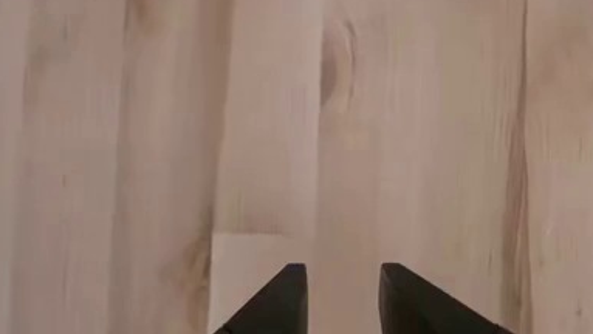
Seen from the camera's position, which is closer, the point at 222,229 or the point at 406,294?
the point at 406,294

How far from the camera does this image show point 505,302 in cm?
21.3

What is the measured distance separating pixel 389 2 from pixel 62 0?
0.486ft

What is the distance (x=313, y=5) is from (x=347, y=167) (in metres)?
0.075

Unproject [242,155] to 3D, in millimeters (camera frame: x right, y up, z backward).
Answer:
(-24, 5, -223)

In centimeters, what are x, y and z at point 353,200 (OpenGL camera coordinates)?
(2.5, -1.5, -22.0)

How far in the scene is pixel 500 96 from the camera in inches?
8.78

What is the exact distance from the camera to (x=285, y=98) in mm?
226

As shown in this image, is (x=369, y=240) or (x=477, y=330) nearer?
(x=477, y=330)

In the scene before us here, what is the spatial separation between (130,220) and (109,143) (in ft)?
0.118

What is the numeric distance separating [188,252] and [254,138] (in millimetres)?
58

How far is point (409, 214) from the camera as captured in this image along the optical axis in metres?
0.219

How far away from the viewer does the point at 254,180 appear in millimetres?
222

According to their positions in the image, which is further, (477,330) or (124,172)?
(124,172)

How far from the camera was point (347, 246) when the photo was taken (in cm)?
21.8

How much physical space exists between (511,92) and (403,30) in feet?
0.182

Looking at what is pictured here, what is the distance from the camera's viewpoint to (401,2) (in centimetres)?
22.9

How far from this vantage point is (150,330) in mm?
215

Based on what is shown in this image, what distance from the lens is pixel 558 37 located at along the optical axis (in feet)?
0.738

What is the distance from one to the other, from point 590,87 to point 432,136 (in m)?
0.074

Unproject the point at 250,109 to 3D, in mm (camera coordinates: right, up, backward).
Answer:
(-21, 26, -226)
